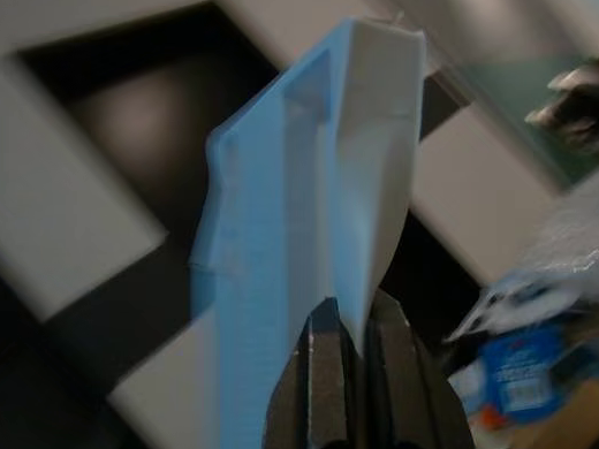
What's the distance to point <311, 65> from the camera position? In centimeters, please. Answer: approx. 13.1 cm
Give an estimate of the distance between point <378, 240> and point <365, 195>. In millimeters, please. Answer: approx. 10 mm
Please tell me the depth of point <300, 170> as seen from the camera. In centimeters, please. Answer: approx. 14.3 cm
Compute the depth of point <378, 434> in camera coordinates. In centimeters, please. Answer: approx. 7.0 cm
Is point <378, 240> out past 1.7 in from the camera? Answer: yes
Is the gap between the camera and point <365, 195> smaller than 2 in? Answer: no
